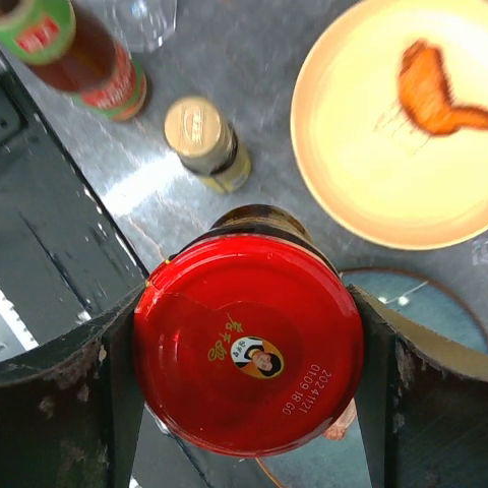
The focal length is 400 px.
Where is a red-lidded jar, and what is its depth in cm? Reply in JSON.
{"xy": [250, 341], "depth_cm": 10.9}
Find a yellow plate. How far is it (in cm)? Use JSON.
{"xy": [404, 188], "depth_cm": 32.9}
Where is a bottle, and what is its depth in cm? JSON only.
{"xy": [58, 40], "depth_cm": 20.4}
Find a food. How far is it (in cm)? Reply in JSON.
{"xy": [424, 86], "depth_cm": 30.2}
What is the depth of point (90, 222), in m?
0.342
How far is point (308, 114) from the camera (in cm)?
31.9
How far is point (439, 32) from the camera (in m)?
0.313
